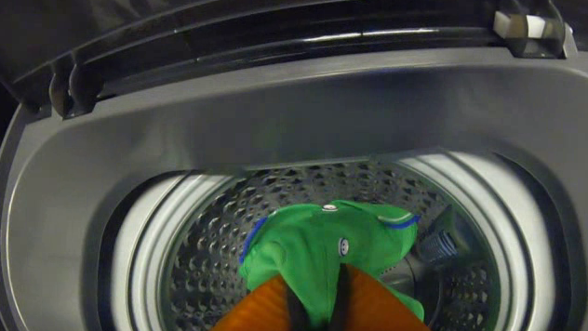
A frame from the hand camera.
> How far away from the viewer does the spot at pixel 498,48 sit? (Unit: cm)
I'd say 8.7 centimetres.
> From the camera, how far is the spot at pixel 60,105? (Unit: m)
Around 0.115 metres.
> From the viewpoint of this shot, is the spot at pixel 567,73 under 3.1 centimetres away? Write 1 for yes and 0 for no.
0
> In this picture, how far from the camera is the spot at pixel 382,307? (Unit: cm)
The spot at pixel 382,307 sits about 9.3 centimetres away.
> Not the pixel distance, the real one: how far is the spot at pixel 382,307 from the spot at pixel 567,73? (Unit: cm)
Best guess: 12.4 centimetres.
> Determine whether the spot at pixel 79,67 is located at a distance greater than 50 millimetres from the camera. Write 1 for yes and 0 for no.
1
